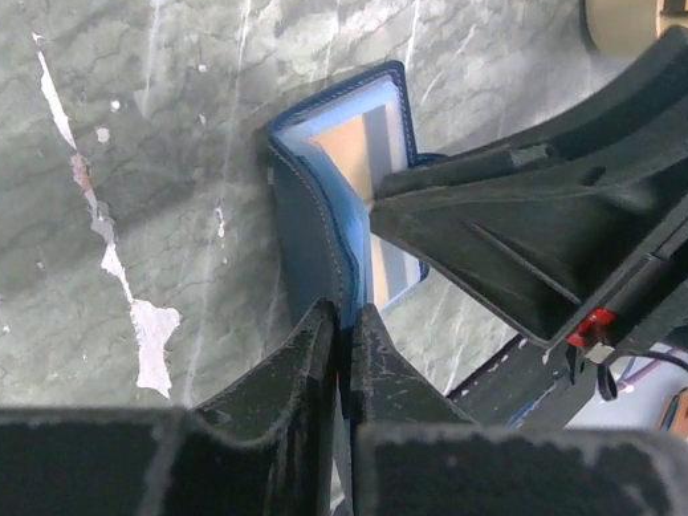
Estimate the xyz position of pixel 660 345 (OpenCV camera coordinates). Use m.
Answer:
(0.254, 0.070, 0.447)

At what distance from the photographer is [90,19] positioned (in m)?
0.152

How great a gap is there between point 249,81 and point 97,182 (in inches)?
2.27

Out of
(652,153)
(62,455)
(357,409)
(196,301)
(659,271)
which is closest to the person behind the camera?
(62,455)

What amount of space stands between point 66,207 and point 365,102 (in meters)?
0.110

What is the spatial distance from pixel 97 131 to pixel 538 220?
138 millimetres

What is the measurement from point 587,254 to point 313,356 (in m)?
0.122

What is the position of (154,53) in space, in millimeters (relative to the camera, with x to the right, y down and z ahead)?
(-54, -59, 165)

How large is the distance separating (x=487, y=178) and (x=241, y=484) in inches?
6.77

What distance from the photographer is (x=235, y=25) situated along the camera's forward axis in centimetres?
17.8

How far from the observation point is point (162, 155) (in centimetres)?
17.6

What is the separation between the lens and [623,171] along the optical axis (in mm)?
159

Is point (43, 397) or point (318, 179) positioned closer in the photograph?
point (318, 179)

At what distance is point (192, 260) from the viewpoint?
0.635 ft

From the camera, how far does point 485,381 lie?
352mm

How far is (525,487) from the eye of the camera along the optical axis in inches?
1.24

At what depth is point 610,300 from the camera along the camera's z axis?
18.6cm

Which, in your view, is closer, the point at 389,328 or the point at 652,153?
the point at 652,153

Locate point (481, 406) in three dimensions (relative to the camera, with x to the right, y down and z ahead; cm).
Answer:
(8.7, 9.3, 35.8)

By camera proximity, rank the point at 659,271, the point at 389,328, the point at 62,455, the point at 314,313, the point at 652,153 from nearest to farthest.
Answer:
the point at 62,455, the point at 314,313, the point at 652,153, the point at 659,271, the point at 389,328

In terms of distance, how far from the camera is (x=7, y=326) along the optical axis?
0.162m

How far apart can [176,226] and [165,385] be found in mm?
57

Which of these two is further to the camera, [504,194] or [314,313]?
[504,194]
